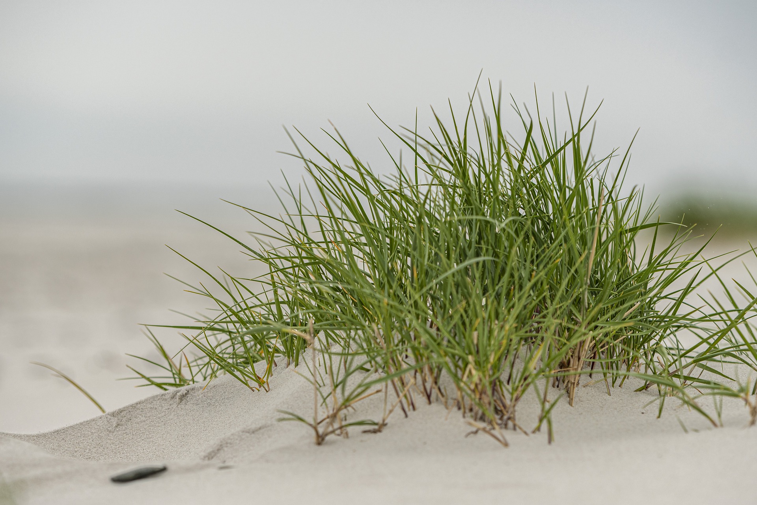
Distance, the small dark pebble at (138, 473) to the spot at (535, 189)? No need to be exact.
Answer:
49 centimetres
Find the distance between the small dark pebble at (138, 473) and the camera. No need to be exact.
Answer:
67 centimetres
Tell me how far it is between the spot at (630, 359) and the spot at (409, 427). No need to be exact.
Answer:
29 centimetres
